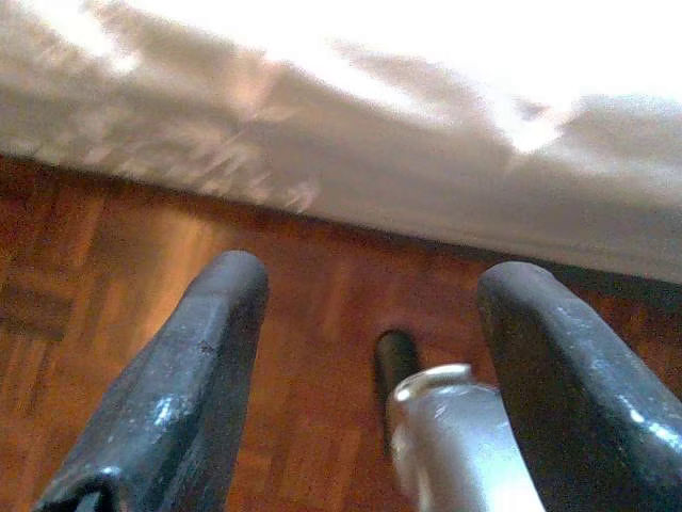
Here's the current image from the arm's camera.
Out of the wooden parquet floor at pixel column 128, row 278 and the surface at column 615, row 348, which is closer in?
The surface at column 615, row 348 is closer.
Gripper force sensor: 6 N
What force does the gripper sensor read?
The gripper force sensor reads 6 N.
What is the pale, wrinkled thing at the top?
It looks like a sheet of pale, shiny fabric.
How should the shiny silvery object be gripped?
Gently but firmly, avoiding slips.
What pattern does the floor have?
The floor has a parquet pattern of small strips set in blocks.
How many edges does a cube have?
Twelve edges.
